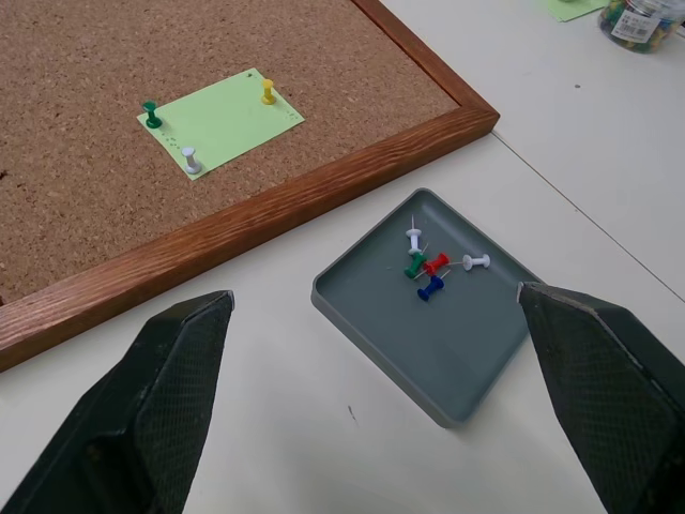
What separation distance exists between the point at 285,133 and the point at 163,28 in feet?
0.36

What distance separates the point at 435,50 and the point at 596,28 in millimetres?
187

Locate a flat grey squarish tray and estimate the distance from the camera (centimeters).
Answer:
(471, 359), 19.6 centimeters

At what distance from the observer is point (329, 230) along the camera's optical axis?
21.7cm

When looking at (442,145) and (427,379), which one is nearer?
(427,379)

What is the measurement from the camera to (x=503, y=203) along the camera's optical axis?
0.825ft

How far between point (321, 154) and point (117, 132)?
105mm

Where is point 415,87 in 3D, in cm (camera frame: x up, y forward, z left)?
(11.1, 27.0, -5.1)

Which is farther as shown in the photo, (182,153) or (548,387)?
(182,153)

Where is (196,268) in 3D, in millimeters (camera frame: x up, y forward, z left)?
(-4, 188, 63)

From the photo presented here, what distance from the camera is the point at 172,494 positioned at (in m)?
0.07

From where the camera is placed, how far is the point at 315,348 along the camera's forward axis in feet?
0.62

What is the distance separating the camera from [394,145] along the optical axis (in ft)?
0.78

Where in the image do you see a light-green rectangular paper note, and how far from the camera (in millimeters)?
(219, 120), 228 millimeters

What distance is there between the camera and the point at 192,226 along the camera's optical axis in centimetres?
19.1

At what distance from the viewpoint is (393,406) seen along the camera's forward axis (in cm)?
18.1

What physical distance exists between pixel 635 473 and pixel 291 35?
0.935ft

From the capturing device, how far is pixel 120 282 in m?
0.17

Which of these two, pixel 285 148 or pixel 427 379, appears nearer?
pixel 427 379
